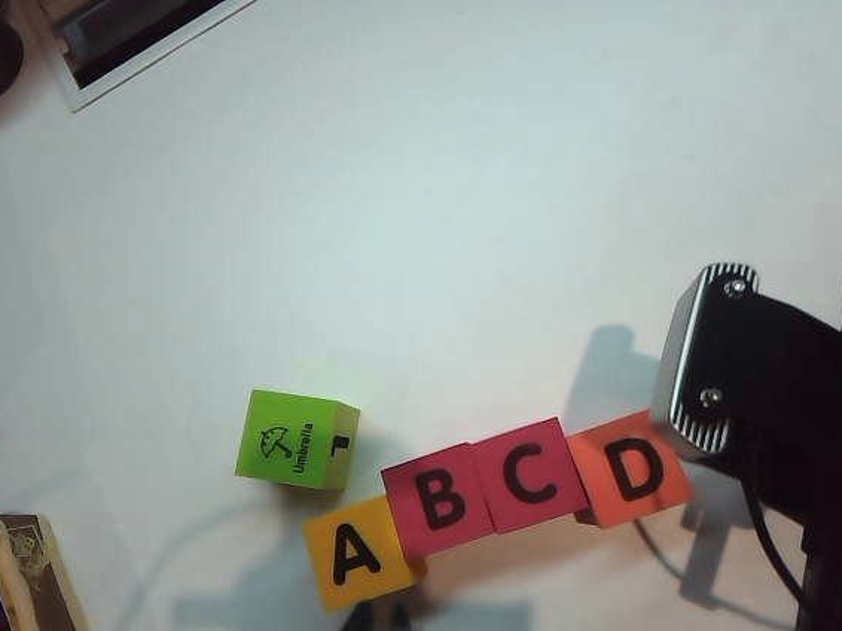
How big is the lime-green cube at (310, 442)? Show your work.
True size ≈ 6.7 cm
Edge pixels: (243, 432), (353, 449)
Apparent size = √((353 − 243)² + (449 − 432)²) = 111 px
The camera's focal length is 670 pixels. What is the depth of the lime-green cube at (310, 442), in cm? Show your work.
Distance = focal length × true size ÷ apparent size = 670 × 6.7 ÷ 111 = 40.4 cm
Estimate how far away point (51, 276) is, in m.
0.484
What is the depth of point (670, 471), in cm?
33.4
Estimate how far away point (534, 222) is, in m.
0.437
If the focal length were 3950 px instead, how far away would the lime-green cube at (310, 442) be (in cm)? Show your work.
Distance = focal length × true size ÷ apparent size = 3950 × 6.7 ÷ 111 = 238.4 cm
